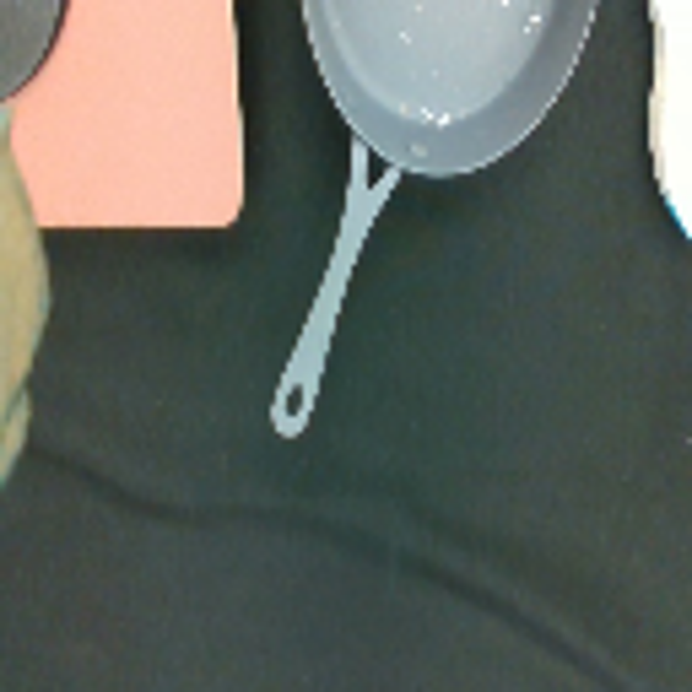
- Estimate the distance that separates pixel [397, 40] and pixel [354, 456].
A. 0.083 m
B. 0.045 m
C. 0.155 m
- C. 0.155 m
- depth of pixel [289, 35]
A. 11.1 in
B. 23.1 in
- A. 11.1 in
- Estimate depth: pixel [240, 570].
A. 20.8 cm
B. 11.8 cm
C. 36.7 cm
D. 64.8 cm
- C. 36.7 cm
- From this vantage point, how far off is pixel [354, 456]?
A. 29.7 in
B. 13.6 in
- B. 13.6 in
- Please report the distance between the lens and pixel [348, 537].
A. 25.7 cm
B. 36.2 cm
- B. 36.2 cm
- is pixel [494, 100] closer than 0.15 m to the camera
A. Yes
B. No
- B. No
